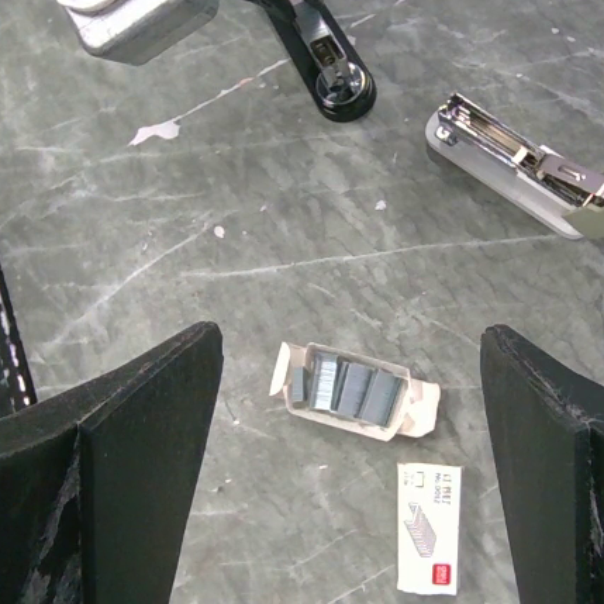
if the hand moves 6 centimetres straight ahead, does it still fall short of the stapler located at (592, 203)
Reply YES or NO.
YES
hmm, the stapler located at (592, 203)... left of my hand or right?
Right.
